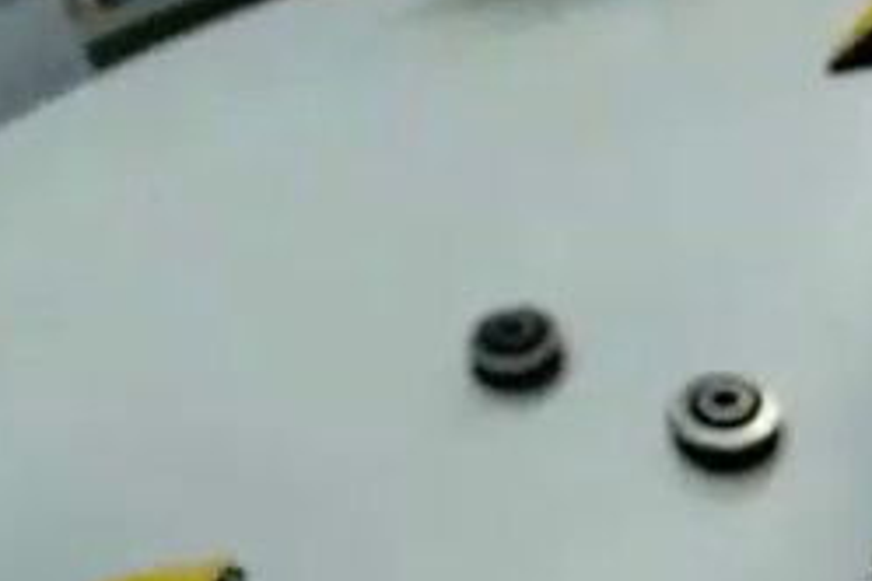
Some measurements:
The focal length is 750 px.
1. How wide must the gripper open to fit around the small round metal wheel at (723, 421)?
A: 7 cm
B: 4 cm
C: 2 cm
B: 4 cm
